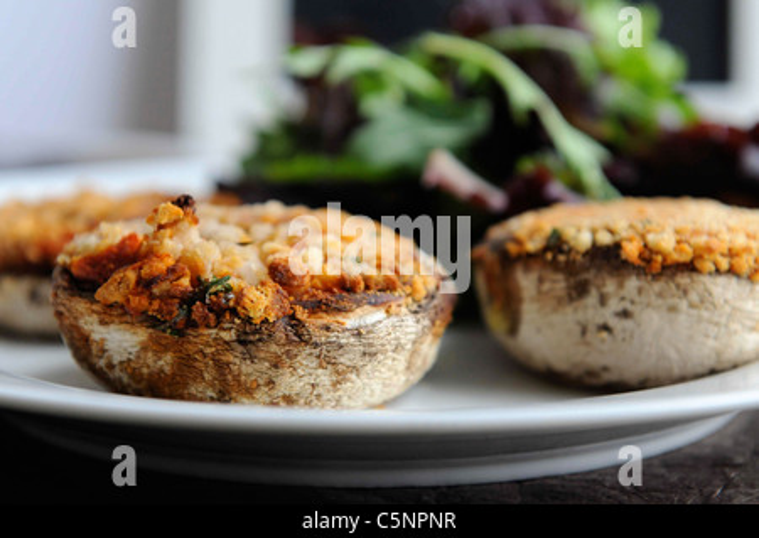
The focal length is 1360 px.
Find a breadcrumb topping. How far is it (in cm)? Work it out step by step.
Pixel: (247, 262)
Opposite edges: (58, 262), (436, 265)
Size in pixels = √((436 − 58)² + (265 − 262)²) = 378 px
Physical size ≈ 5.9 cm
Distance = focal length × physical size / size in pixels = 1360 × 5.9 / 378 = 21.2 cm
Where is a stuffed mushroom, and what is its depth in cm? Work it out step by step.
Pixel: (252, 307)
Opposite edges: (53, 294), (451, 314)
Size in pixels = √((451 − 53)² + (314 − 294)²) = 399 px
Physical size ≈ 6.2 cm
Distance = focal length × physical size / size in pixels = 1360 × 6.2 / 399 = 21.1 cm
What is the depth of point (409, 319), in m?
0.22
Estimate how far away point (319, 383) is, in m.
0.21
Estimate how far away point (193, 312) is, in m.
0.20
